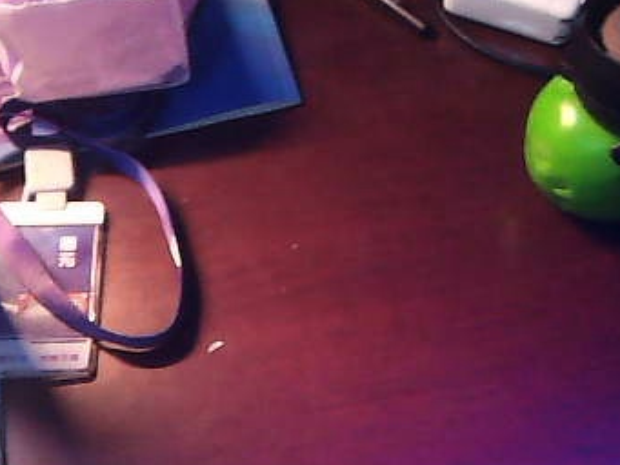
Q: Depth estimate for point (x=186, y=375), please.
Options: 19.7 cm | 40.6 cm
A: 40.6 cm
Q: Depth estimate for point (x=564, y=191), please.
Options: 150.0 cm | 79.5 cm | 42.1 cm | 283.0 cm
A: 42.1 cm
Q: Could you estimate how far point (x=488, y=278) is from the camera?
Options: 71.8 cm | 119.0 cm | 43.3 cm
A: 43.3 cm
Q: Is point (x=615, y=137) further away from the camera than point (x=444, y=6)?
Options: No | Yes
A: No
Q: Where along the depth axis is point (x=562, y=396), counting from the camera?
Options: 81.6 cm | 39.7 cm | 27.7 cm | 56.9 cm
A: 39.7 cm
